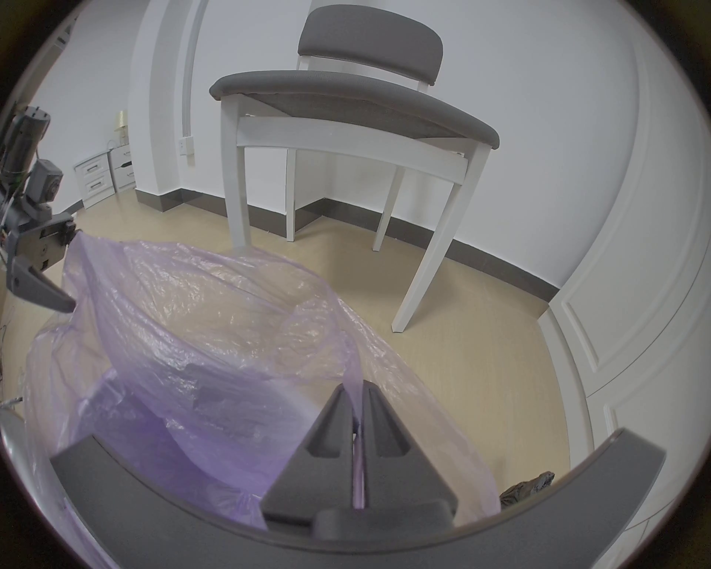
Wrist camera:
Depth of the spot at pixel (209, 226) from the viewer (m)? Tell me briefly. Somewhere near 0.677 metres.
Please report the distance between the lens and the spot at pixel (238, 205). Answer in m. Tell me briefly. Approximately 0.239 metres.
What depth would a depth sensor at the camera report for the spot at pixel (331, 161) (m)? Answer in a sentence. It's 0.743 metres away.
The spot at pixel (447, 388) is less than 0.2 metres from camera, true? no
Quick one: depth of the spot at pixel (236, 126) (m)? Answer in a sentence. The camera is 0.171 metres from the spot at pixel (236, 126).
Which is closer to where the photo was taken from, the spot at pixel (391, 239) or the spot at pixel (507, 320)? Answer in a sentence. The spot at pixel (507, 320) sits closer.
